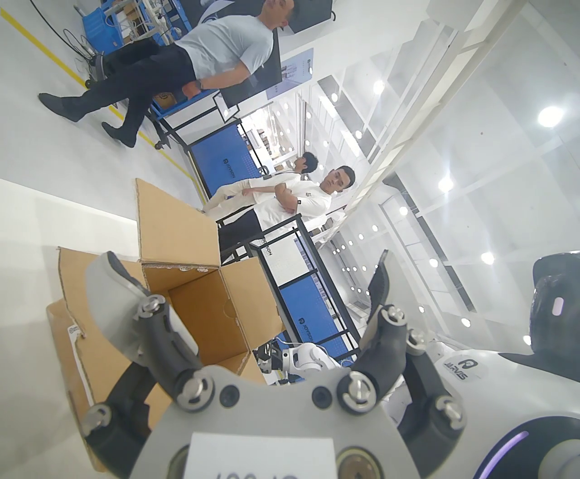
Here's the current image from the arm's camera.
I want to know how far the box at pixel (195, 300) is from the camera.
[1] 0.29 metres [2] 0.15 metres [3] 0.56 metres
3
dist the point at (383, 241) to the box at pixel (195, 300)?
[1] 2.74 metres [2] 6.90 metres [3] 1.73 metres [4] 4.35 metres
2
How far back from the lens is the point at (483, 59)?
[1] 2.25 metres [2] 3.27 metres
2
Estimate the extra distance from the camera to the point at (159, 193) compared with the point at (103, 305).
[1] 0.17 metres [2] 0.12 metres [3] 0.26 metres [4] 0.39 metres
3
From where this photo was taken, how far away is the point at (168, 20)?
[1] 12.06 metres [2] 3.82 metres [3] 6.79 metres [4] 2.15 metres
4
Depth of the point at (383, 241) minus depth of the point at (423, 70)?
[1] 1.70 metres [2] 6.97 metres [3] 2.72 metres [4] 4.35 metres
3
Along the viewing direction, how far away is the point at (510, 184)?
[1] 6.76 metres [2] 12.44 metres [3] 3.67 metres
3
